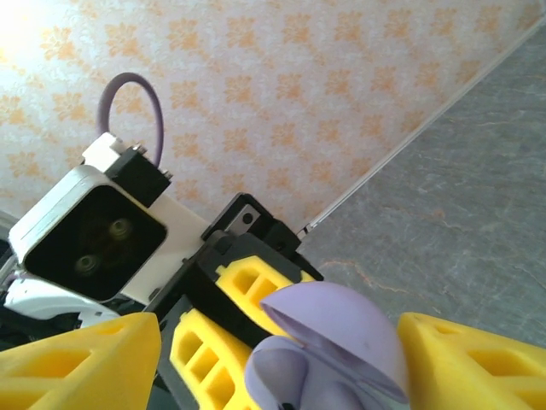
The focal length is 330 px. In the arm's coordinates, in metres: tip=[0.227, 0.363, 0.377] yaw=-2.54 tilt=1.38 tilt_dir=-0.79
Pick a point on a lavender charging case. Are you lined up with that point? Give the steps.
Lavender charging case: pixel (341, 329)
Spot straight below the gripper: (282, 330)
Error right in the picture ≈ 0.018 m
Error up in the picture ≈ -0.007 m
Picture right, in the arm's axes = (cos(yaw), sin(yaw)) = (cos(-2.54), sin(-2.54)) = (-0.824, -0.566)
Picture up, in the arm's axes = (-sin(yaw), cos(yaw)) = (0.566, -0.824)
Move = error right · picture right + error up · picture up = 0.018 · (-0.824, -0.566) + (-0.007) · (0.566, -0.824) = (-0.019, -0.004) m
Target = tip + move = (0.227, 0.363) + (-0.019, -0.004) = (0.208, 0.359) m
Length of the move = √((-0.019)² + (-0.004)²) = 0.019 m
Lined up (within 0.02 m)? 0.019 < 0.02, so yes
